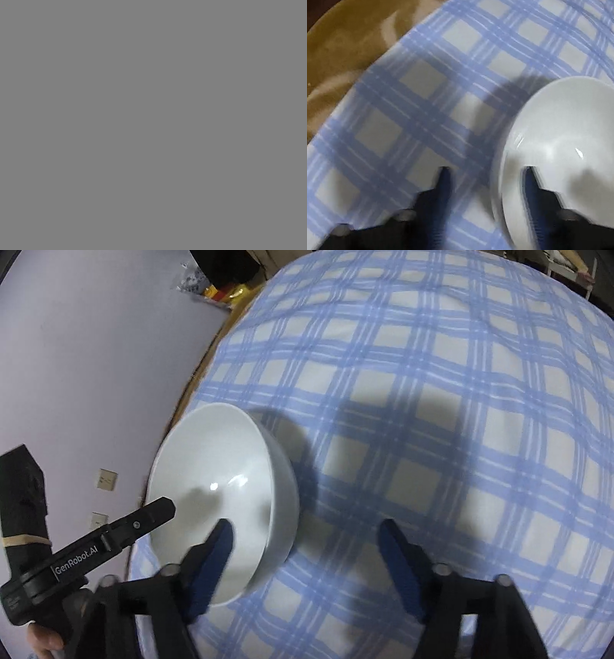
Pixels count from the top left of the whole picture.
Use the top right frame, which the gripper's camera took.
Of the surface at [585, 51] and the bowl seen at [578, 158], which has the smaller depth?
The bowl seen at [578, 158] is nearer.

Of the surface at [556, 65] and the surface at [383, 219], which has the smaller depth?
The surface at [383, 219] is nearer.

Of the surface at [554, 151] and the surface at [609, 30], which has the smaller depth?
The surface at [554, 151] is nearer.

